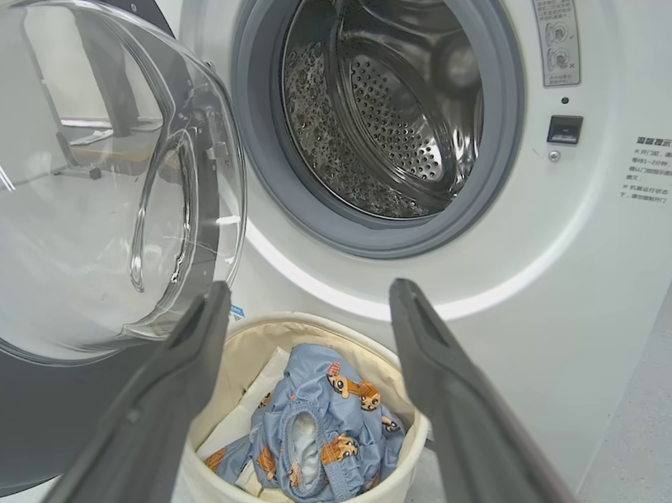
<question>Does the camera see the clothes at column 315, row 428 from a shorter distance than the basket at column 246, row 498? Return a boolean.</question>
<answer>False</answer>
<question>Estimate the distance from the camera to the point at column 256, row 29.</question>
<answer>440 millimeters.</answer>
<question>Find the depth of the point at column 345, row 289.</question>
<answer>573 millimeters.</answer>
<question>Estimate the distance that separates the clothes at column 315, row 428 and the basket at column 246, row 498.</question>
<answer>102 millimeters.</answer>
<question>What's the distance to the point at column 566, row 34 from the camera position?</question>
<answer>301 millimeters.</answer>
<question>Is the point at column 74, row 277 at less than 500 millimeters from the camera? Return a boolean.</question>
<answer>True</answer>
